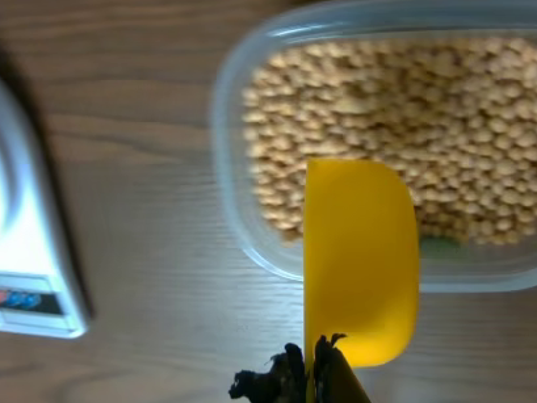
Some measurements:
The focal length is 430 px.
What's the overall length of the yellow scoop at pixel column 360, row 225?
5.7 cm

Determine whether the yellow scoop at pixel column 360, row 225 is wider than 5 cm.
no

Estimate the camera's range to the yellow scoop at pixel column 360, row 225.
11.6 cm

